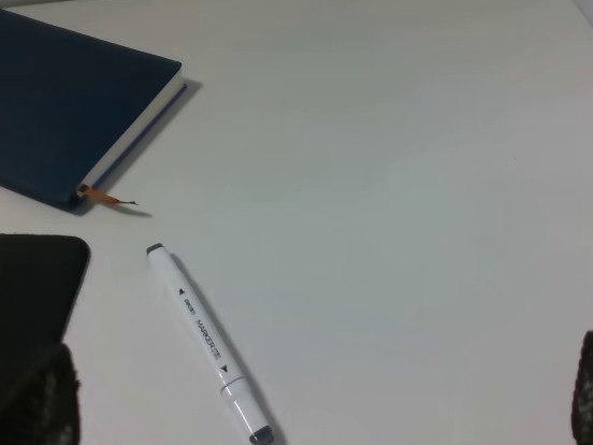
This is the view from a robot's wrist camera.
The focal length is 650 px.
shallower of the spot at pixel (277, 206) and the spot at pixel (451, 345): the spot at pixel (451, 345)
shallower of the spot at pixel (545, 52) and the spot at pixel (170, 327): the spot at pixel (170, 327)
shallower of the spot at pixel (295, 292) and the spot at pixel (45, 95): the spot at pixel (295, 292)
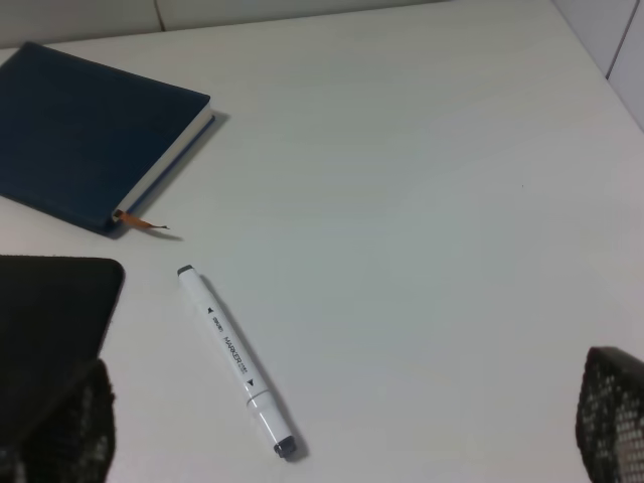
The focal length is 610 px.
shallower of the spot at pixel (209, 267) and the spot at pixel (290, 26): the spot at pixel (209, 267)
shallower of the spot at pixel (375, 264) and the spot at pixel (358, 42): the spot at pixel (375, 264)
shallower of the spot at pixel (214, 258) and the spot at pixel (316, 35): the spot at pixel (214, 258)
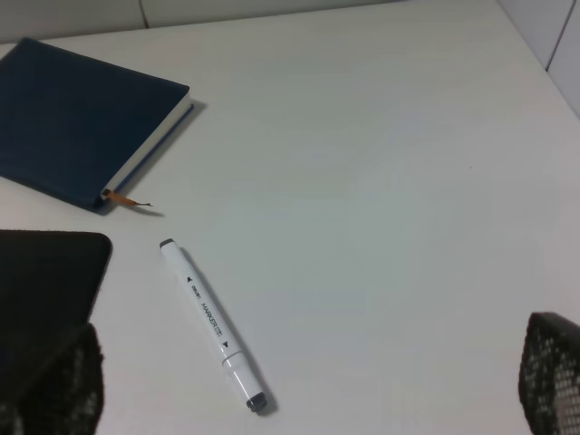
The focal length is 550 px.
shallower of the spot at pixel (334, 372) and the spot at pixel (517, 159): the spot at pixel (334, 372)
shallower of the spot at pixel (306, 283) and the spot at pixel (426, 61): the spot at pixel (306, 283)
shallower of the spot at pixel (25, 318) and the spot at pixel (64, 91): the spot at pixel (25, 318)
